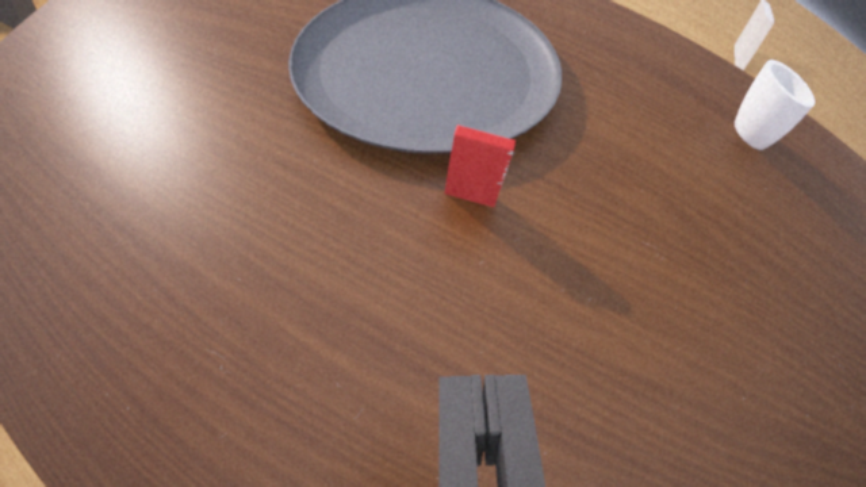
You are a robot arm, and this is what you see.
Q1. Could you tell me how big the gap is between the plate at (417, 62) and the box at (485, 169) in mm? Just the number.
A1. 15

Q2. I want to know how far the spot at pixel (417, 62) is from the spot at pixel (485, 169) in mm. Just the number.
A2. 146

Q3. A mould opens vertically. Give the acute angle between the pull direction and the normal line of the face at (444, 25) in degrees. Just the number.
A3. 0

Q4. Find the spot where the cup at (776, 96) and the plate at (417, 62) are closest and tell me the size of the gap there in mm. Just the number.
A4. 187

